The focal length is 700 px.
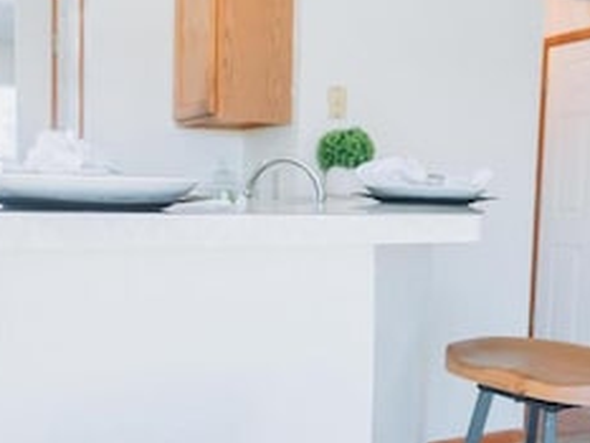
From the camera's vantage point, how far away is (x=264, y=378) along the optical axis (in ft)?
3.49

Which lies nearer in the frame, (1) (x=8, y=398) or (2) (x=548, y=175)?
(1) (x=8, y=398)

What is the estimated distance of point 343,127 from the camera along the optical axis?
108 inches

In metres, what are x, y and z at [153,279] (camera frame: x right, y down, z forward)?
(-0.21, 0.08, 0.99)

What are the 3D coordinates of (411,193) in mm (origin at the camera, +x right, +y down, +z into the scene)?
(227, -55, 1427)

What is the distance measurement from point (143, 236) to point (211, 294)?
0.75 ft

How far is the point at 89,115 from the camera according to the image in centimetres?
284

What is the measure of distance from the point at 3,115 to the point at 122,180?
6739mm

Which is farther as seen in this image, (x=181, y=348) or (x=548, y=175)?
(x=548, y=175)

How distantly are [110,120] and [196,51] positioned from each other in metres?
0.49

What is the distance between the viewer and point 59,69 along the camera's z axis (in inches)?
139

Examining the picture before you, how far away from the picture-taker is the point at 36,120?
375 cm

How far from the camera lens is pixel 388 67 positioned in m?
2.84

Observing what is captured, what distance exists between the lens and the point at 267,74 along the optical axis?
2677mm

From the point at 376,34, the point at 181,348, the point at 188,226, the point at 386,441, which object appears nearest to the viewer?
the point at 188,226

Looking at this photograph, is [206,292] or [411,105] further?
[411,105]

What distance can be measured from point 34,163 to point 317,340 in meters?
0.50

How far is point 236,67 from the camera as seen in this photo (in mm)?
2616

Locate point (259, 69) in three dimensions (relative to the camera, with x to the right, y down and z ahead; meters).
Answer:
(-0.15, -0.58, 2.66)

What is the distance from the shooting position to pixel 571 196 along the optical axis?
13.7 ft

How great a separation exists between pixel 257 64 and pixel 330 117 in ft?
1.15

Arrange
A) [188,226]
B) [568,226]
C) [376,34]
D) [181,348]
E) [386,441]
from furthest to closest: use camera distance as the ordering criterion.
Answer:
[568,226] → [376,34] → [386,441] → [181,348] → [188,226]

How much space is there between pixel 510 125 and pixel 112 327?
8.39 ft
